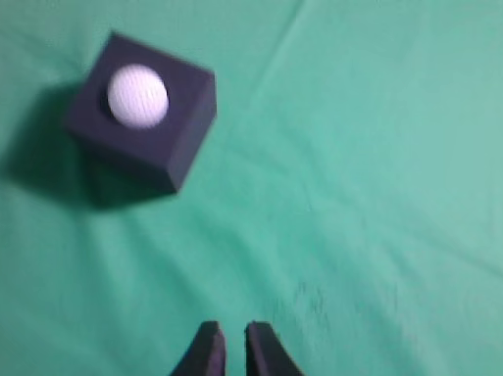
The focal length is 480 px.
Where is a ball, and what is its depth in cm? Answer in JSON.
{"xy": [136, 93], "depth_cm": 32.2}
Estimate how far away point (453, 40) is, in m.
0.440
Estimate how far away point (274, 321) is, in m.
0.390
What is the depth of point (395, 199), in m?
0.411
